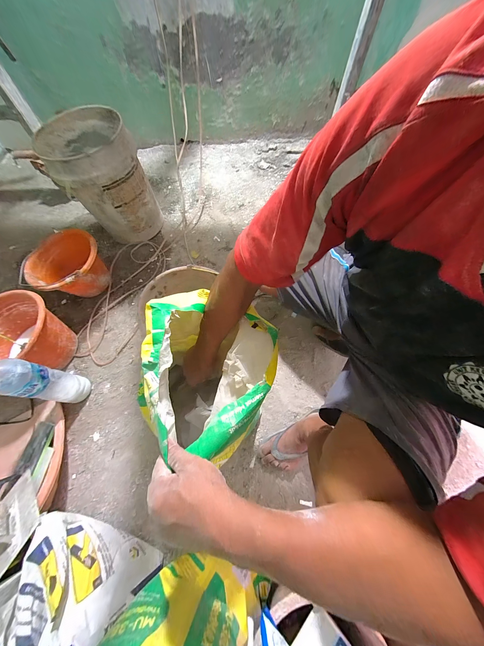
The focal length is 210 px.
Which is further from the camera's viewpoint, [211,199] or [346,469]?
[211,199]

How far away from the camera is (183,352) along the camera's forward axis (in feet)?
1.90

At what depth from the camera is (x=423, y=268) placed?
17.2 cm

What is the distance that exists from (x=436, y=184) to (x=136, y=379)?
0.84 metres

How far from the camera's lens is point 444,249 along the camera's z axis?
15.4 cm

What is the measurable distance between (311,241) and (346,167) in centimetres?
7.7

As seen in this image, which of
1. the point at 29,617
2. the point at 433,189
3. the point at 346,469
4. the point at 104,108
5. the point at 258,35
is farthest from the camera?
the point at 258,35

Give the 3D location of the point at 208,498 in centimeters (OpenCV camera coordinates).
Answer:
(-3.5, 18.0, 21.7)

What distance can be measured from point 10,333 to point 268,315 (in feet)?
3.01

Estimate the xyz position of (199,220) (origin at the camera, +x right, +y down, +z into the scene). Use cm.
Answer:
(-20.5, -49.9, 102.8)

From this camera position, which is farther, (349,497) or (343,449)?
(343,449)

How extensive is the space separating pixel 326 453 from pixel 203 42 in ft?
4.88

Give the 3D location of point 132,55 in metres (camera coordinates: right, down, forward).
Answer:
(-0.484, -1.181, 0.937)

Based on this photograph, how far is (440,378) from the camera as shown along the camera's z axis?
215 mm

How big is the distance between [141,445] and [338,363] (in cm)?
69.4

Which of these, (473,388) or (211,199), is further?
(211,199)

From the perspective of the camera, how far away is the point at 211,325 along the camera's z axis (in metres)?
0.42

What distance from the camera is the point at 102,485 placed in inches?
24.69

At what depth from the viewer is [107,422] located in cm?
69.4

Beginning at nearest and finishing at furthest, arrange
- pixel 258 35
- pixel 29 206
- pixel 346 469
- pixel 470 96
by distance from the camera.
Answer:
pixel 470 96
pixel 346 469
pixel 258 35
pixel 29 206

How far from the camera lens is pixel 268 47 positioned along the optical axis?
0.88 meters

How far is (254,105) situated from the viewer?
105.9 cm

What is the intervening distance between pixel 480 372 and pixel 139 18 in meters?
1.54
